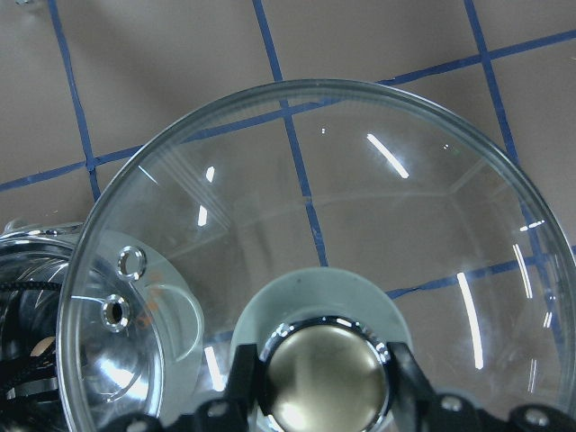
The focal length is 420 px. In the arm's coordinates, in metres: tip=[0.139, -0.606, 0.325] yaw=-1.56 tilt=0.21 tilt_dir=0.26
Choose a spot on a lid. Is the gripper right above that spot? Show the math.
Lid: pixel (361, 199)
Going straight down, the gripper lands at: (320, 366)
Gap right in the picture ~ 0.052 m
Gap up in the picture ~ 0.102 m
Picture right, in the arm's axes = (cos(yaw), sin(yaw)) = (cos(-1.56), sin(-1.56)) = (0.011, -1.000)
Picture up, in the arm's axes = (-sin(yaw), cos(yaw)) = (1.000, 0.011)
Move = gap right * picture right + gap up * picture up = 0.052 * (0.011, -1.000) + 0.102 * (1.000, 0.011) = (0.103, -0.051) m
New position = tip + move = (0.139, -0.606) + (0.103, -0.051) = (0.242, -0.657) m
Distance to move = sqrt(0.103**2 + (-0.051)**2) = 0.115 m
Lined up (within 0.02 m)? 0.115 >= 0.02, so no
